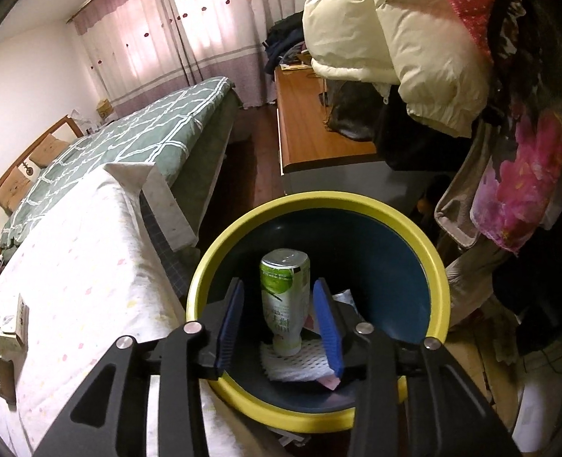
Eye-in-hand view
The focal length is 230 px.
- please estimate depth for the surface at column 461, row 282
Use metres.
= 0.283
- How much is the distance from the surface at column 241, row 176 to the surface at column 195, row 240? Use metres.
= 1.190
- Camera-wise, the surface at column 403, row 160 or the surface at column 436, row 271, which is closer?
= surface at column 436, row 271
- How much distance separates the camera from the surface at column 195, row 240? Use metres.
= 0.574
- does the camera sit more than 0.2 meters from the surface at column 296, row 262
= yep
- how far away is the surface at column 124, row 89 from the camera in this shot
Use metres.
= 2.131
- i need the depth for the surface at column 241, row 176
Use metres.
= 1.684
